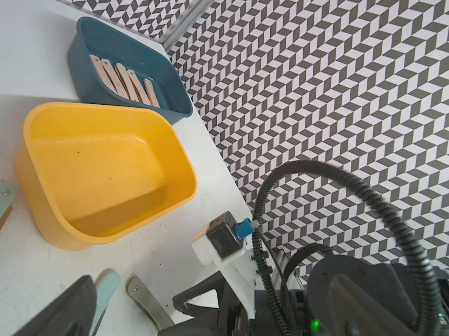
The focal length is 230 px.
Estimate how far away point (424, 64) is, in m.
0.540
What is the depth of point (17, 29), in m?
0.360
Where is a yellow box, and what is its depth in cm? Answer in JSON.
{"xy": [105, 170], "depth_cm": 36.4}
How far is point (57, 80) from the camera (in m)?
0.375
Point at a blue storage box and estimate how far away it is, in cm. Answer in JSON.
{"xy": [98, 40], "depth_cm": 44.8}
